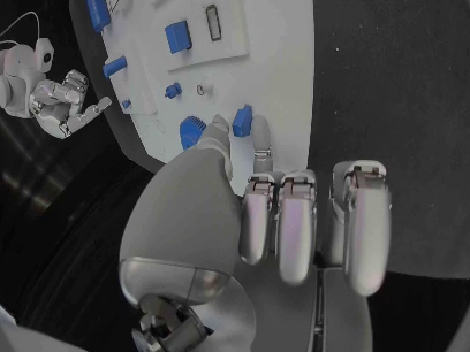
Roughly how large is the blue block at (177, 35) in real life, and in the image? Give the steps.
True span ~ 2.1 cm
Endpoints: (175, 23), (181, 49)
Span in the image = sqrt((181 - 175)**2 + (49 - 23)**2) = 27 px
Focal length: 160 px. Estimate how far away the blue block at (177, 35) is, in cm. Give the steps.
Depth = focal length * true span / span in the image = 160 * 2.1 / 27 = 12.4 cm
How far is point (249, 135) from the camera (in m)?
0.173
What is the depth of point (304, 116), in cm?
12.6
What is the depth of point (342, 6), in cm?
7.0
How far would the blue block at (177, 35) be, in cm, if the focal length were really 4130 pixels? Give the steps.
Depth = focal length * true span / span in the image = 4130 * 2.1 / 27 = 321.2 cm
